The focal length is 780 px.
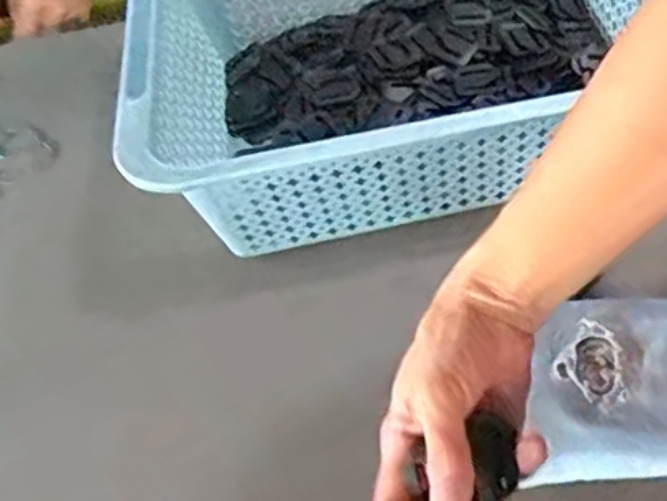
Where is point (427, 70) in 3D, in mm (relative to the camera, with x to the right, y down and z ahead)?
(76, -146, 618)

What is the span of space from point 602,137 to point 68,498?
0.37 meters

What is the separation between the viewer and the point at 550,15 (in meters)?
0.63

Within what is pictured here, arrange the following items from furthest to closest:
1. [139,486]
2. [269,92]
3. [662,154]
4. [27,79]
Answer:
[27,79]
[269,92]
[139,486]
[662,154]

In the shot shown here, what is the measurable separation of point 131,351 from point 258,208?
4.84 inches

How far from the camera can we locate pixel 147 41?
0.57m

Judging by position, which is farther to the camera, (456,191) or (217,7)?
(217,7)

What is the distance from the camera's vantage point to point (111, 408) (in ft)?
1.72

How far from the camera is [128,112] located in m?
0.51

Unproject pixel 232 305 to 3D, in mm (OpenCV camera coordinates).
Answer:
(-65, 36, 557)

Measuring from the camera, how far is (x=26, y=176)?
67.6 cm

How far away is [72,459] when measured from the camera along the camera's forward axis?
51.4 cm

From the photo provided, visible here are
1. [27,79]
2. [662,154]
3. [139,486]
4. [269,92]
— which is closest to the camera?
[662,154]

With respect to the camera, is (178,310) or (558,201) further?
(178,310)

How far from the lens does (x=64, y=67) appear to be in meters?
0.76

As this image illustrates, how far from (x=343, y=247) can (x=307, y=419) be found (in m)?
0.13

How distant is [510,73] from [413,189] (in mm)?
154

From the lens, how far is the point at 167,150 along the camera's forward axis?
51.6cm

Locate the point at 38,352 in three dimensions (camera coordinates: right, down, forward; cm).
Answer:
(-18.0, 6.3, 54.9)

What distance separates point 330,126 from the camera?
24.42 inches

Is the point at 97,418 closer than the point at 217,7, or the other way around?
the point at 97,418

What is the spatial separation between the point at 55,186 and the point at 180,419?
0.25 metres

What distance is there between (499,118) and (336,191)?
0.12m
